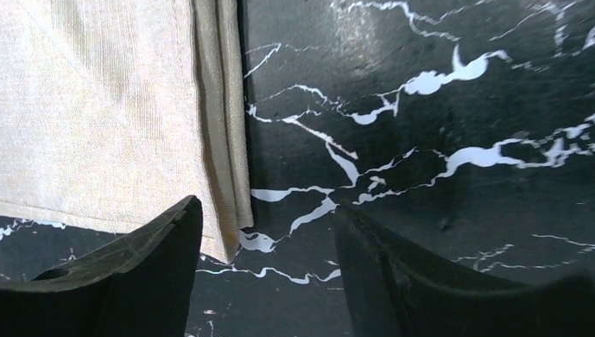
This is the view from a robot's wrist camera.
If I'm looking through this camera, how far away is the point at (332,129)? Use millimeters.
162 millimeters
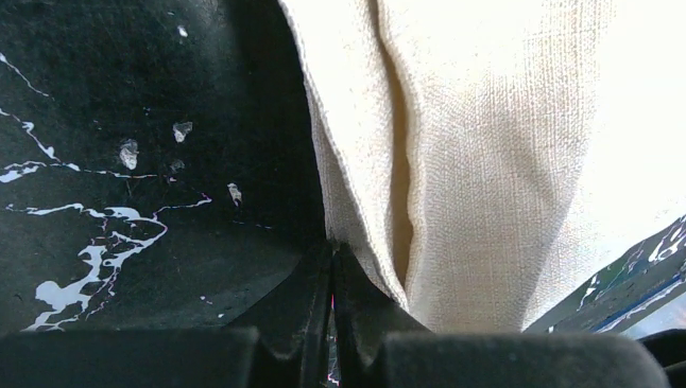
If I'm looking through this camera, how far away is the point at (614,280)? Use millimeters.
330 millimeters
